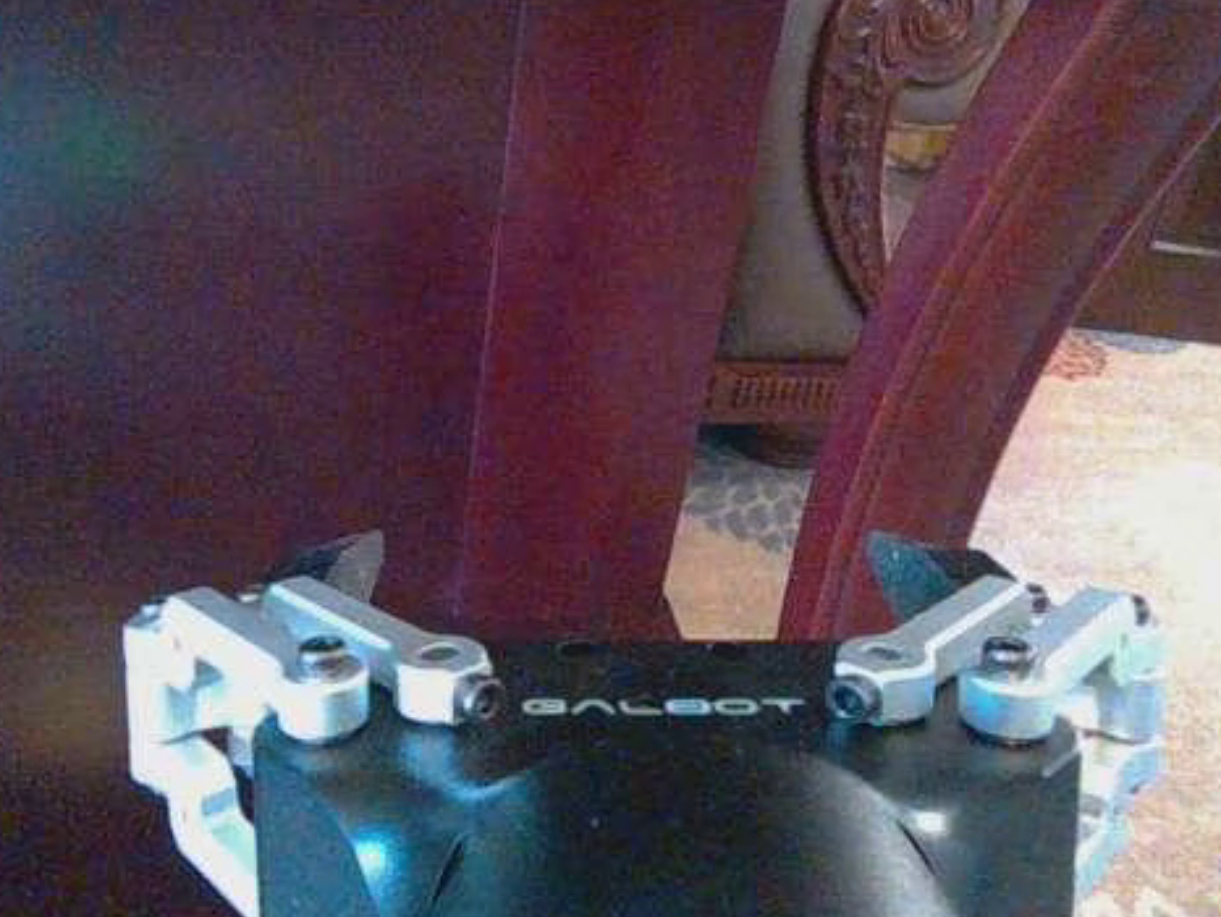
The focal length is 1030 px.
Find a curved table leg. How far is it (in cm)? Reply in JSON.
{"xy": [1109, 79], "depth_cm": 30.8}
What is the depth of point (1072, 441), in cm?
142.8
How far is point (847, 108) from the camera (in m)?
1.037
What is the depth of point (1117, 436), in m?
1.454
